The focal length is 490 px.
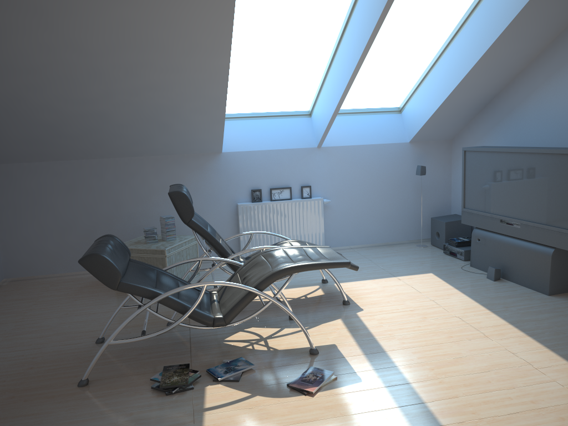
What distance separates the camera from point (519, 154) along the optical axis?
5.17 metres

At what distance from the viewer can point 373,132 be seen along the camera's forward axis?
7.14 metres

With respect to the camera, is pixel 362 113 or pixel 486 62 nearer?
pixel 486 62

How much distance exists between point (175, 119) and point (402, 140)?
332 cm

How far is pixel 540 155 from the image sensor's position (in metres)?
4.90

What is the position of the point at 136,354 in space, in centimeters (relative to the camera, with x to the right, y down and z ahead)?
(-120, 115, 401)

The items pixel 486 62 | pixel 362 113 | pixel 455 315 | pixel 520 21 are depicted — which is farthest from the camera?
pixel 362 113

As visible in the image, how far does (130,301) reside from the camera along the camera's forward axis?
210 inches

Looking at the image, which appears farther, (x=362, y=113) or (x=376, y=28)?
(x=362, y=113)

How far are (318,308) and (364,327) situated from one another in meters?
0.64

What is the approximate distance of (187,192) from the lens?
481cm

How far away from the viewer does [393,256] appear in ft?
21.9

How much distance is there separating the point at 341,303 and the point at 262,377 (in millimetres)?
1640

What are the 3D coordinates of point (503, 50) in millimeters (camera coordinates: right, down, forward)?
(2342, -1738, 5252)

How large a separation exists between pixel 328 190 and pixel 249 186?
3.72 feet

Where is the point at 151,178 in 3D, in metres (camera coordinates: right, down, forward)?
(-1.75, -0.45, 6.51)

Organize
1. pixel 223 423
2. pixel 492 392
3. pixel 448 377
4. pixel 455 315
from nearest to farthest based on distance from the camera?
pixel 223 423
pixel 492 392
pixel 448 377
pixel 455 315

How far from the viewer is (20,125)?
5.35 meters

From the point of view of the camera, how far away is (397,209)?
7287mm

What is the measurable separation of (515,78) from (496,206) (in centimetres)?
157

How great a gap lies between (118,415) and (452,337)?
2611mm

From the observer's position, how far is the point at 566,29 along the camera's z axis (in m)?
5.02

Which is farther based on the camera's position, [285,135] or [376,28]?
[285,135]
